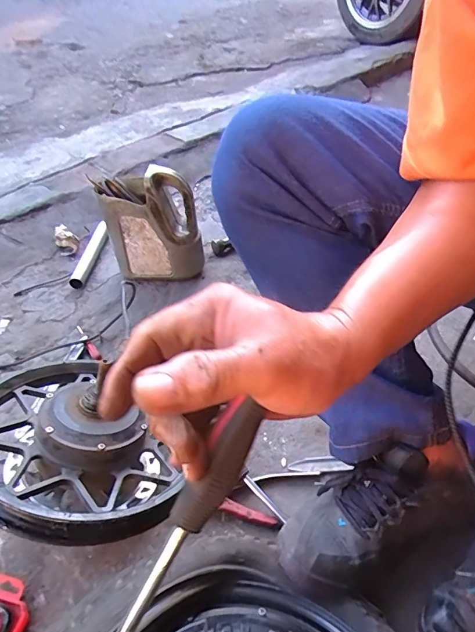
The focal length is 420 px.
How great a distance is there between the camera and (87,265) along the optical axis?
83.7 cm

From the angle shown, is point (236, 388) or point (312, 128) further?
point (312, 128)

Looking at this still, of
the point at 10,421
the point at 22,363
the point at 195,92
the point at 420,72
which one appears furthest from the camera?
the point at 195,92

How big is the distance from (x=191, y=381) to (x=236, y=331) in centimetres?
3.6

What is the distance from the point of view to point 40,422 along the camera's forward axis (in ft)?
1.498

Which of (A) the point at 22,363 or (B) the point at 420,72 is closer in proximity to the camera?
(B) the point at 420,72

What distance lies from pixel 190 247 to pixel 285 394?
0.621 meters

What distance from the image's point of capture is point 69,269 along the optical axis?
2.804 ft

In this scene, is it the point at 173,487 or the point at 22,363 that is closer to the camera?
the point at 173,487

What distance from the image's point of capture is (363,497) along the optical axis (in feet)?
1.414

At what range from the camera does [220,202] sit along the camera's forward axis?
38.4cm

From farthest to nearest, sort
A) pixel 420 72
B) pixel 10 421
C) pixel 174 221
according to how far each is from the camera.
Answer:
pixel 174 221 → pixel 10 421 → pixel 420 72

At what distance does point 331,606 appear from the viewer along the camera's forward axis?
15.98 inches

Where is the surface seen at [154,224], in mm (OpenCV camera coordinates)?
(-142, -156, 724)

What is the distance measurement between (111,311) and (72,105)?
1077 millimetres

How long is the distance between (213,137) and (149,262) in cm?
59.8

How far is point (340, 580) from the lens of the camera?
0.407m

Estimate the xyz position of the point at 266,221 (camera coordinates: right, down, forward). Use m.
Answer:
(0.025, -0.081, 0.361)

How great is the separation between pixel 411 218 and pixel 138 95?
156.9 cm

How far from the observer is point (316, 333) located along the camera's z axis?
210 millimetres

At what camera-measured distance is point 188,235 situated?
77.1cm

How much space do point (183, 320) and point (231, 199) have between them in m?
0.189

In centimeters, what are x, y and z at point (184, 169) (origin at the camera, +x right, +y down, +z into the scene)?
(-14.0, -39.0, 112.7)
